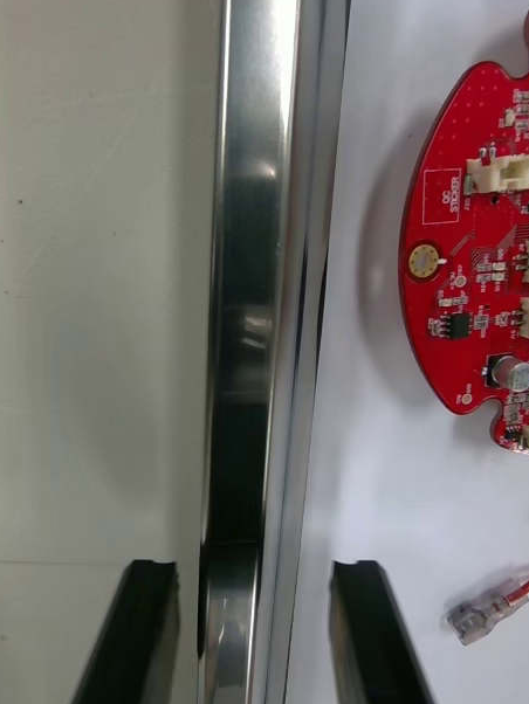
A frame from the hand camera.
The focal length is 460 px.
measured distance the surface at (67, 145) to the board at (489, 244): 8.4 centimetres
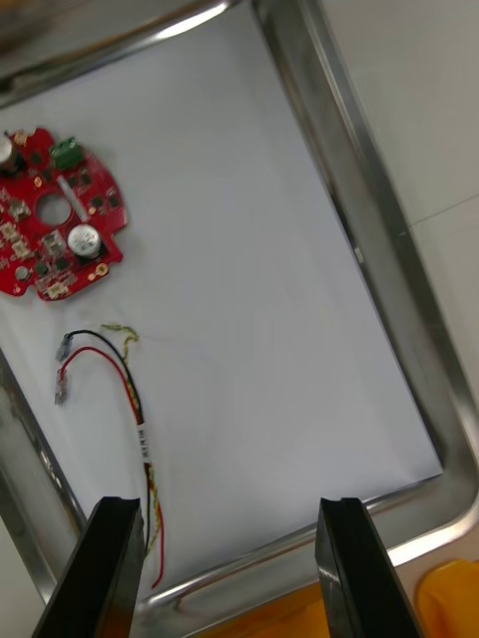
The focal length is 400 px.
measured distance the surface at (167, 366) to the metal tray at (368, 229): 13.9 centimetres
